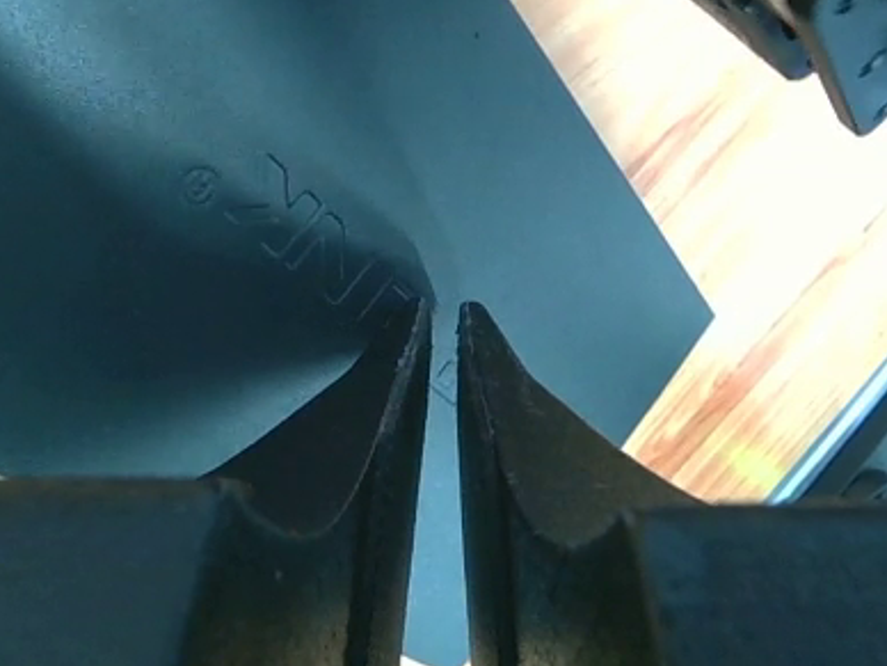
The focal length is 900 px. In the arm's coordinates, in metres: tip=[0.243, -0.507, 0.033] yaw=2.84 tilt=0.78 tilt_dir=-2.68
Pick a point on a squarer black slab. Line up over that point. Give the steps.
Squarer black slab: at (254, 111)
Spot straight below the gripper: (409, 309)
Offset right in the image ≈ -0.027 m
Offset up in the image ≈ 0.040 m
Image right, in the arm's axes = (cos(yaw), sin(yaw)) = (cos(2.84), sin(2.84)) = (-0.955, 0.297)
Image up, in the arm's axes = (-sin(yaw), cos(yaw)) = (-0.297, -0.955)
Move = offset right · image right + offset up · image up = -0.027 · (-0.955, 0.297) + 0.040 · (-0.297, -0.955) = (0.014, -0.046) m
Target = tip + move = (0.243, -0.507) + (0.014, -0.046) = (0.257, -0.553) m
Distance to move = √(0.014² + (-0.046)²) = 0.048 m
Lined up already (within 0.02 m)? 0.048 ≥ 0.02, so no
